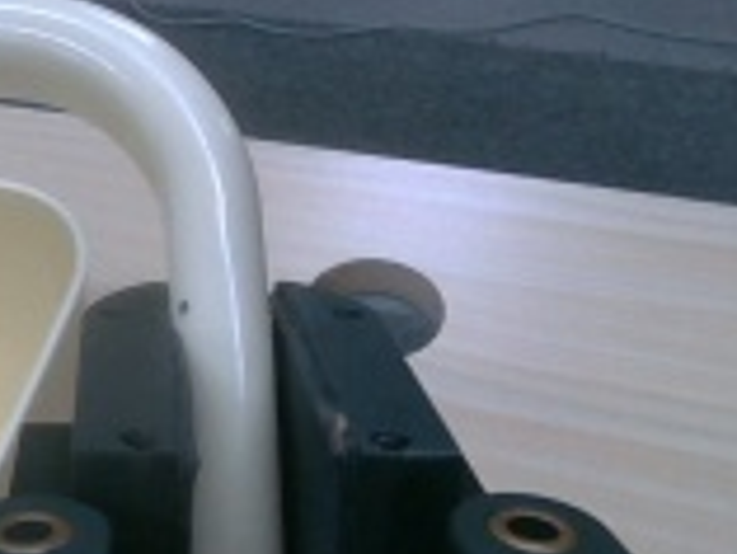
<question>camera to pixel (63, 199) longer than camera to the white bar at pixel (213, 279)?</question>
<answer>Yes.</answer>
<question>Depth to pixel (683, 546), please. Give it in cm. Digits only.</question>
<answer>32.3</answer>
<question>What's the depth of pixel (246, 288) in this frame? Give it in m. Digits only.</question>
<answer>0.098</answer>
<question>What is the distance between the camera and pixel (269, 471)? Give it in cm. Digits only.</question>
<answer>8.9</answer>
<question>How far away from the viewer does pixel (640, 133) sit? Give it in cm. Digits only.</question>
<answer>149.0</answer>
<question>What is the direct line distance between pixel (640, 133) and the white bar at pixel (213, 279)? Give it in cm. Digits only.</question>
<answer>145.2</answer>
